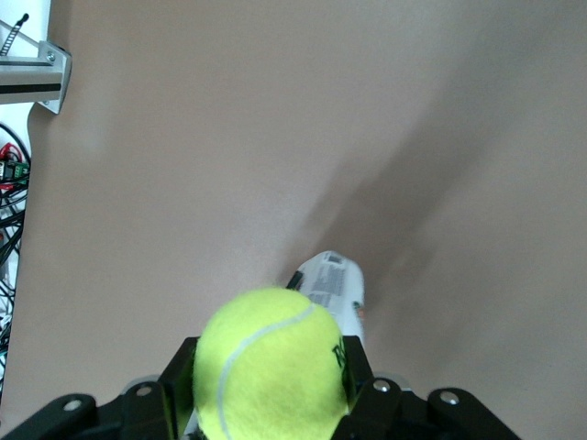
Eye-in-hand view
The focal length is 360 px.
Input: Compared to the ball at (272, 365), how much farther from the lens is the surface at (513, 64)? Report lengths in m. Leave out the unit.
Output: 0.20
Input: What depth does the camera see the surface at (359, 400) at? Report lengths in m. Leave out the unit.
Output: 0.11
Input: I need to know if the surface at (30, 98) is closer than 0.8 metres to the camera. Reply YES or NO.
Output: YES.
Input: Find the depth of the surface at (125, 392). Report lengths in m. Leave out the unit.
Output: 0.11
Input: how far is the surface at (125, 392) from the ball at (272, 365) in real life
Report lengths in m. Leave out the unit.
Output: 0.05
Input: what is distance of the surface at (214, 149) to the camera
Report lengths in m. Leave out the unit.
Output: 0.44
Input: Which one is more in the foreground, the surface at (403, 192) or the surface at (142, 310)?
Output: surface at (403, 192)
